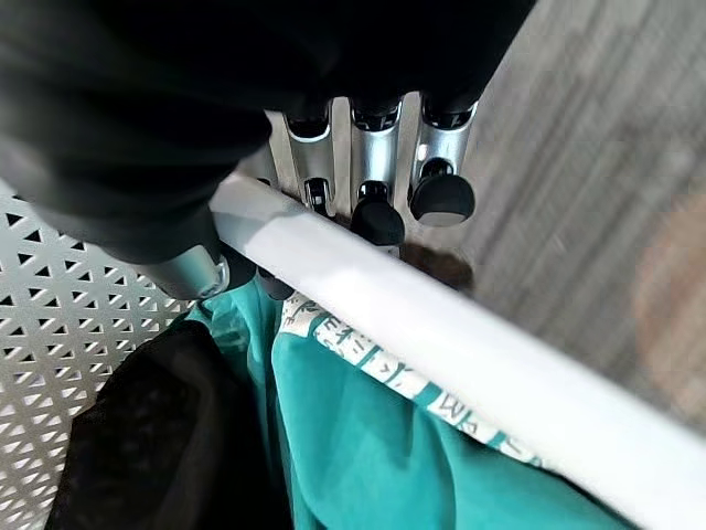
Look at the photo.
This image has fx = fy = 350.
The range from the camera to the surface at [495, 351] is 7.7 centimetres.
The distance from the camera to the surface at [279, 242] comes out to 9.4 centimetres.
In camera coordinates, the surface at [523, 427] has a depth of 7.5 centimetres.
The distance from the camera to the surface at [556, 452] is 7.4 centimetres.
Of the surface at [29, 167] and the surface at [477, 64], nearest the camera position is the surface at [29, 167].
Along the camera's viewing axis, the surface at [654, 420] is 7.1 centimetres out.
The real-world distance between the surface at [29, 167] and the surface at [477, 64] is approximately 8.5 centimetres.
